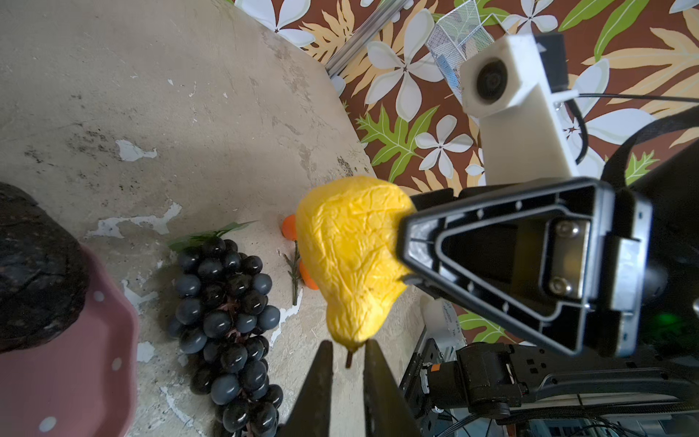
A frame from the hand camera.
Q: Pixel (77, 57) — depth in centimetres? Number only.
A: 22.0
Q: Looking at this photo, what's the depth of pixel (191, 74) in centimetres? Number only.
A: 31.7
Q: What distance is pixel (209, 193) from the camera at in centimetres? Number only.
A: 26.6
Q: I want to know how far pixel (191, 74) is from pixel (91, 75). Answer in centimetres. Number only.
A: 11.2
